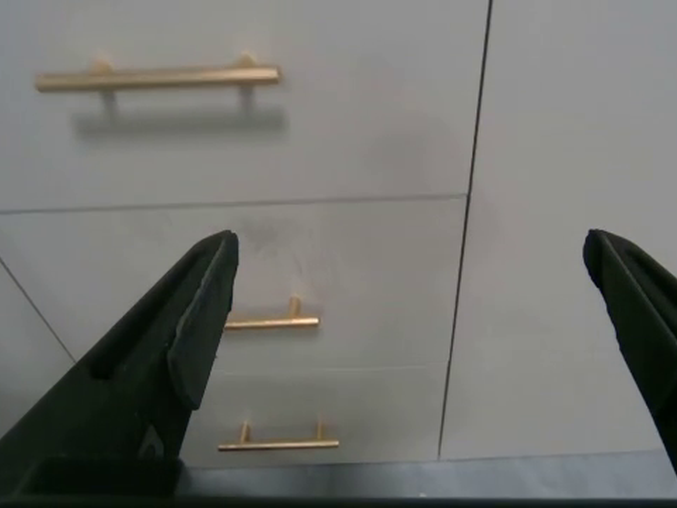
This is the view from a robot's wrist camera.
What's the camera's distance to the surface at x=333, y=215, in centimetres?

37.3 cm

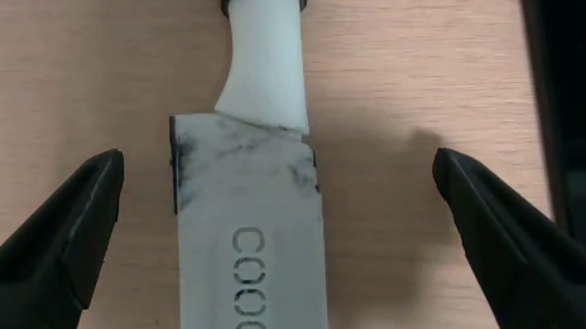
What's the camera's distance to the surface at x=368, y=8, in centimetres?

16.1 cm

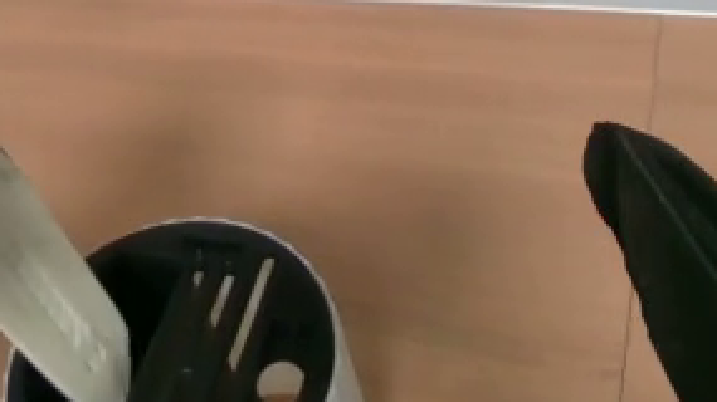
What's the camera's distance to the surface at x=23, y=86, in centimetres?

83.3 cm

